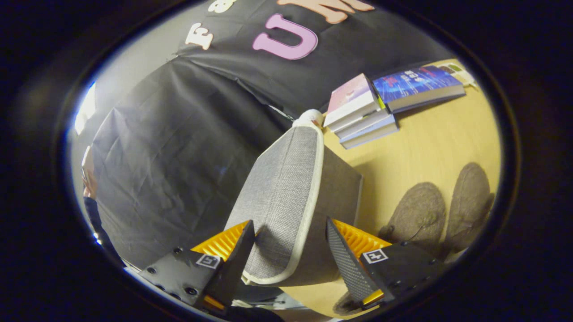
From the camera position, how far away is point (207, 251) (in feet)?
0.24

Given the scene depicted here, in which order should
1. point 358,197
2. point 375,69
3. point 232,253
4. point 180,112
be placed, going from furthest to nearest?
1. point 180,112
2. point 375,69
3. point 358,197
4. point 232,253

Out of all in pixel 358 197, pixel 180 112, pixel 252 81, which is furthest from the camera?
pixel 252 81

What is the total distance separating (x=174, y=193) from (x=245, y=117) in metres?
0.66

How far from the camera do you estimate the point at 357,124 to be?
0.33m

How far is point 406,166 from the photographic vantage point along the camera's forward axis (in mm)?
220

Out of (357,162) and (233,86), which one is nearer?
(357,162)

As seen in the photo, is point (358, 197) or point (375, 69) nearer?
point (358, 197)

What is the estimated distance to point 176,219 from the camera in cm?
54.4

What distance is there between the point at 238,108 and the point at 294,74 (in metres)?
0.42

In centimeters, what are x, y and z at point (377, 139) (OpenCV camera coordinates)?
(21.9, -7.9, 32.2)

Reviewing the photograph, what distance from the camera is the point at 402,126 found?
265 mm

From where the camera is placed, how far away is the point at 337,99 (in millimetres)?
412

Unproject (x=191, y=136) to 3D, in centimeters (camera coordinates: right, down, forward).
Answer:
(-54.4, -19.4, 65.7)

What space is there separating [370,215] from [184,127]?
3.012 feet

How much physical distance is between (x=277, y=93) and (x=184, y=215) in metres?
0.98

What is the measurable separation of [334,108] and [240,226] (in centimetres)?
41.7

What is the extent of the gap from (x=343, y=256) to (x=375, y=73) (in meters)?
0.81

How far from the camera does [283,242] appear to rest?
0.12 m

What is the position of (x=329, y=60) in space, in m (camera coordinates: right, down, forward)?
(0.189, -0.603, 0.516)

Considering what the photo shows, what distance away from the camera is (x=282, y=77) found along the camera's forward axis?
705 mm

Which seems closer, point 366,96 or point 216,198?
point 366,96

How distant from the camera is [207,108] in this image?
0.72m
